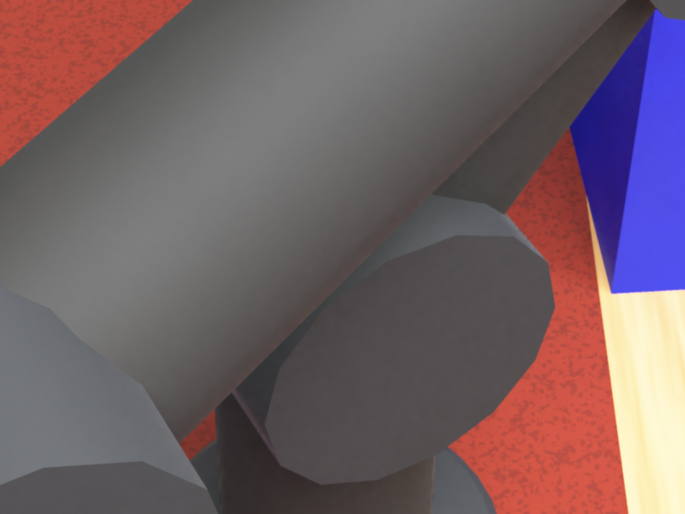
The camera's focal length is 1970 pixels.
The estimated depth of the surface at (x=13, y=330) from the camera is 39.1cm.
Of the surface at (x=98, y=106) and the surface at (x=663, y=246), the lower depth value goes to the surface at (x=98, y=106).
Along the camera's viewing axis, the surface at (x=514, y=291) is 56.0cm out.
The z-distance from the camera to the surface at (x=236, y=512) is 64.9cm.
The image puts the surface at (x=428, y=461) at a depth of 63.8cm.
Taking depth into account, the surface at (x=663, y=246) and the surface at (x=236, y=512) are 24.5cm apart.
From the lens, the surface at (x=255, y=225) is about 42.3cm away.
